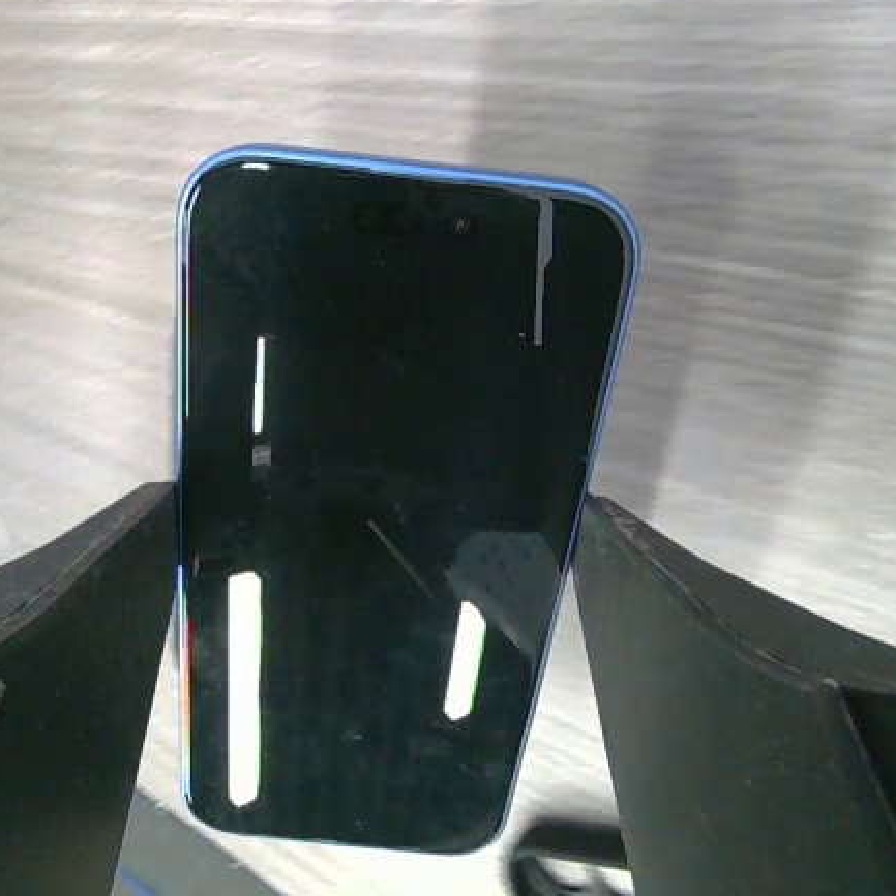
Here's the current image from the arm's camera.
width of the phone at pixel (404,375) in scene (cm) ... 7.0
the phone at pixel (404,375) z-depth (cm) ... 13.3
